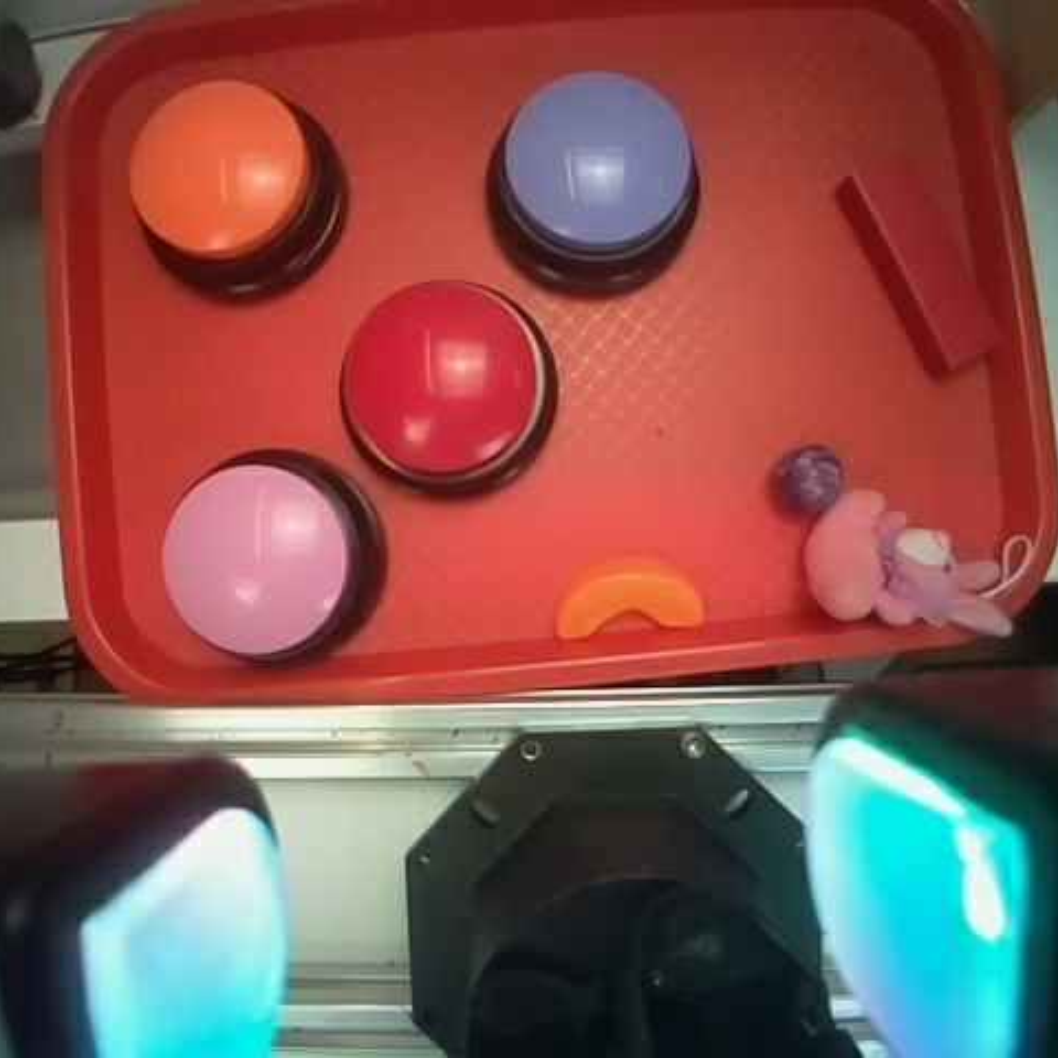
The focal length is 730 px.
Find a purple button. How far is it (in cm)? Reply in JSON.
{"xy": [594, 159], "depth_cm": 26.9}
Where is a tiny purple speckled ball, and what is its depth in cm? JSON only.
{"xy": [807, 477], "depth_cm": 27.8}
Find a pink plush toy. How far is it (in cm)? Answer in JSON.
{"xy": [887, 565], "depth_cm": 27.6}
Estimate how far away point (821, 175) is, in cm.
30.6
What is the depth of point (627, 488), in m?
0.301
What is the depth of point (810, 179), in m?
0.306
